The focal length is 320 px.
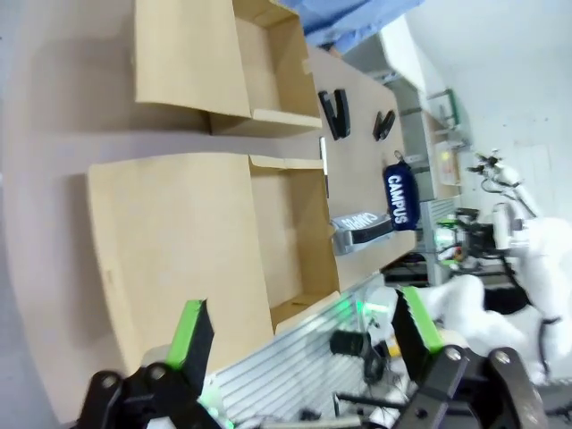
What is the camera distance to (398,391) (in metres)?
1.035

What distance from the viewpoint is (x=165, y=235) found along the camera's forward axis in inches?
12.59

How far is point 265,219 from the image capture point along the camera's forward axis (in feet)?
1.801

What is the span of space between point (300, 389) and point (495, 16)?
2659 millimetres

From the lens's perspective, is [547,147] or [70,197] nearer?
[70,197]

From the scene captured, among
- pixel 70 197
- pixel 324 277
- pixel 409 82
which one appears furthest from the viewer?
pixel 409 82

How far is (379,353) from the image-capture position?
108.7cm

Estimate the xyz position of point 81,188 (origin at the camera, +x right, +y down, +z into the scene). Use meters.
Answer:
(-0.232, -0.035, 0.317)

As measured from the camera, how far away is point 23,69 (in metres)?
0.253

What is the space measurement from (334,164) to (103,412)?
0.714 metres

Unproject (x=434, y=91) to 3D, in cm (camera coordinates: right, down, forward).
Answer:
(107.7, -92.3, 205.3)

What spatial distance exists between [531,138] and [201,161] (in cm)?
305.7

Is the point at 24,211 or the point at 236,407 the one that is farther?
the point at 236,407

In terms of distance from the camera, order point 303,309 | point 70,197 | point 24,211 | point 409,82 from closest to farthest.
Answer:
point 24,211
point 70,197
point 303,309
point 409,82

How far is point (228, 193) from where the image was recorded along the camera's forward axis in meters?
0.381

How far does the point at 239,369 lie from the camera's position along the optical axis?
650 mm

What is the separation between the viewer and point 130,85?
14.48 inches

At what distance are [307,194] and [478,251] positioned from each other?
40.6 cm

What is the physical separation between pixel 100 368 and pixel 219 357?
146 mm

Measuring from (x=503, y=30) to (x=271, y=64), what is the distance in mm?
2449

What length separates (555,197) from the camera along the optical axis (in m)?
2.162

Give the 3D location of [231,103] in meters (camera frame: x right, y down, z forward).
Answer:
(-0.066, -0.142, 0.378)
